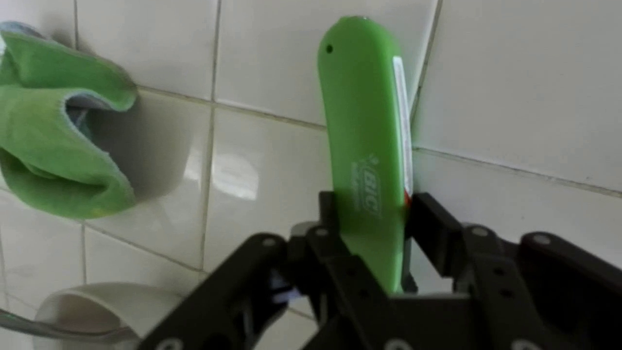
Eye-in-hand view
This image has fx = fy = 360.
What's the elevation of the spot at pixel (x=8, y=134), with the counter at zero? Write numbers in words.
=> five centimetres
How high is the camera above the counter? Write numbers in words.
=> seventeen centimetres
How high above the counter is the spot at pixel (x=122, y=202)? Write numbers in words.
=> two centimetres
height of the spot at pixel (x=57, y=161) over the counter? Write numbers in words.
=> four centimetres
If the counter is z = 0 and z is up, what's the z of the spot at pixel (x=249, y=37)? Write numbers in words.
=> zero centimetres
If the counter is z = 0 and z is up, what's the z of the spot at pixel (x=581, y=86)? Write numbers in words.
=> zero centimetres
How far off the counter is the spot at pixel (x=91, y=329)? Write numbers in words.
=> five centimetres
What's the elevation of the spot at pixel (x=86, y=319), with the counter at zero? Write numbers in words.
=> five centimetres
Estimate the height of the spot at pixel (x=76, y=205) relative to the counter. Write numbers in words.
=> three centimetres
